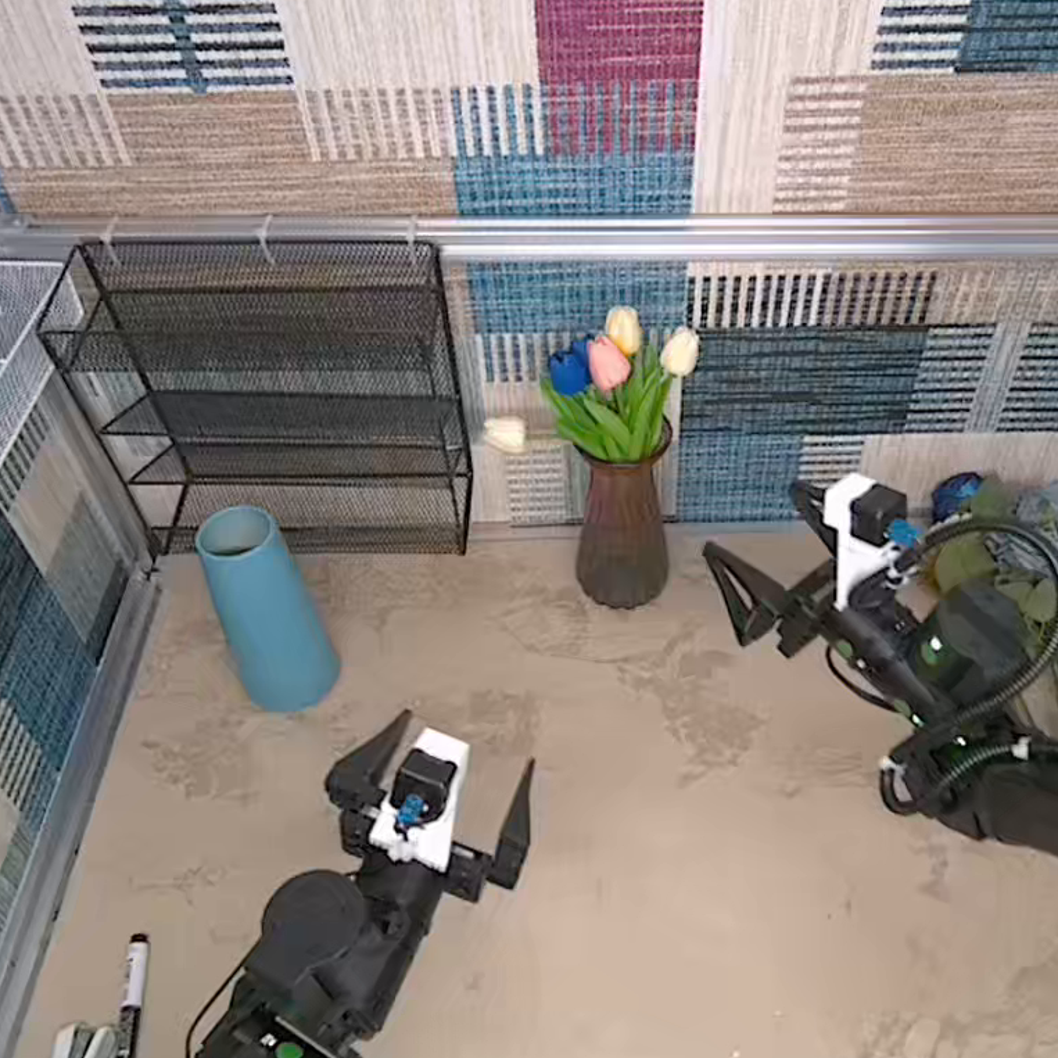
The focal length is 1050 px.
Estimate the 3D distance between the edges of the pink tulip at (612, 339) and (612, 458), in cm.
11.6
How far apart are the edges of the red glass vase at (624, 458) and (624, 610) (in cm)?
18.3
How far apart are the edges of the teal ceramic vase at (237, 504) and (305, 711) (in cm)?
23.3
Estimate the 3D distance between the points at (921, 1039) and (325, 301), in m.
0.874
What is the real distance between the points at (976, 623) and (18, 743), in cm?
87.8
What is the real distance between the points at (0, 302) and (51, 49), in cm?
22.1
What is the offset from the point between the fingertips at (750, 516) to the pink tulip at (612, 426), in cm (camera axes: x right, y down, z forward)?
-10.7, -10.5, 18.0
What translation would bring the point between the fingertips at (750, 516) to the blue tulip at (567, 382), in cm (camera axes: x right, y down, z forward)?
-14.7, -13.9, 14.5
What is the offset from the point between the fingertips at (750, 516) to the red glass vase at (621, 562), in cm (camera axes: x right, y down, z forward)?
-9.5, 1.4, 32.4
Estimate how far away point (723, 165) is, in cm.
94.7
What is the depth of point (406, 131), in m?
0.906
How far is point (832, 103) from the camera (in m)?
0.902
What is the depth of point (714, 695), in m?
1.104
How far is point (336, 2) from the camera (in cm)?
82.3
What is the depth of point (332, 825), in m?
0.989
